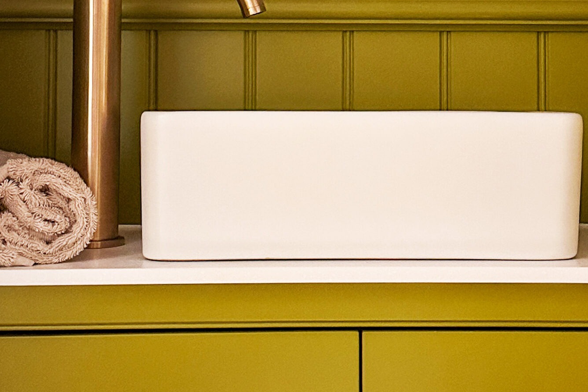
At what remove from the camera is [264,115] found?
37.1 inches

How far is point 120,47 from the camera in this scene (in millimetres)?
1106

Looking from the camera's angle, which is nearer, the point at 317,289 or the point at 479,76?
the point at 317,289

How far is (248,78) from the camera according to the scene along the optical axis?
1.28m

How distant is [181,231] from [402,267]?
24 centimetres

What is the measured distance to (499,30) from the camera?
4.16ft

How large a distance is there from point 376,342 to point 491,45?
551 mm

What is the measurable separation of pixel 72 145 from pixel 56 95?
22 cm

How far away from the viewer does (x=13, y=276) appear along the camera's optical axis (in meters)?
0.89

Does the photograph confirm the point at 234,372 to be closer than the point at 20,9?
Yes

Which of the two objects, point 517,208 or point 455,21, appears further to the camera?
point 455,21

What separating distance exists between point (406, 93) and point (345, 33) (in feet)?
0.40

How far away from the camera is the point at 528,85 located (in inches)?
50.0

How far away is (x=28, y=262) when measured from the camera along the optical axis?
94cm

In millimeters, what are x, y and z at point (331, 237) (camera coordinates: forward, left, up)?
(952, -40, -44)

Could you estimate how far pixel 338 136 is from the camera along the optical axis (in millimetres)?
943

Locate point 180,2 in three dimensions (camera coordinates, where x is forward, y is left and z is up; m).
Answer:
(1.24, 0.15, 0.26)

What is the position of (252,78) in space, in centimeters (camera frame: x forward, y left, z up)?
(128, 6, 16)

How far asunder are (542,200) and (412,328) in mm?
195

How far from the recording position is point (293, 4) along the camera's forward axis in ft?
4.09

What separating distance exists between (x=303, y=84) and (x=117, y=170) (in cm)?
31
